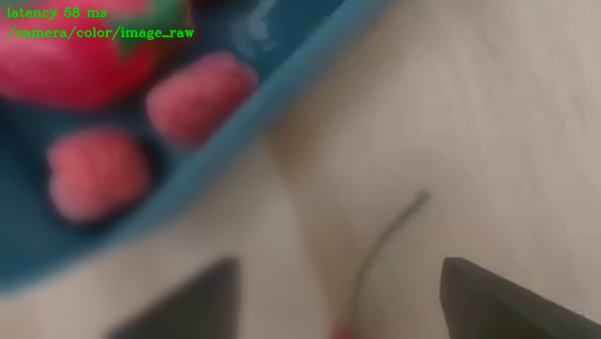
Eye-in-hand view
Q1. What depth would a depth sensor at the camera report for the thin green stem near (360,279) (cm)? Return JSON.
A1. {"answer_cm": 13.2}

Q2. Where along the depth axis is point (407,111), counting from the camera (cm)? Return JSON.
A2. {"answer_cm": 13.3}

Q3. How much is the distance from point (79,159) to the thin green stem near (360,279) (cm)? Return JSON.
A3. {"answer_cm": 8.4}

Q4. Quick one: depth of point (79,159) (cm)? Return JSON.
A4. {"answer_cm": 13.0}

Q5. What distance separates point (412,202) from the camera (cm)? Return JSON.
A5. {"answer_cm": 13.1}

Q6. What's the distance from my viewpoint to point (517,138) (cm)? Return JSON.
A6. {"answer_cm": 12.6}

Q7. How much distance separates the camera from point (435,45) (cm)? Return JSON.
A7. {"answer_cm": 13.3}

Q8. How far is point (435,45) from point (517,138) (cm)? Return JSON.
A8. {"answer_cm": 3.3}

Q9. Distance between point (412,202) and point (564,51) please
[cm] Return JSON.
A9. {"answer_cm": 5.6}

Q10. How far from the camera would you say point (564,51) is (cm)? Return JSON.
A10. {"answer_cm": 12.5}

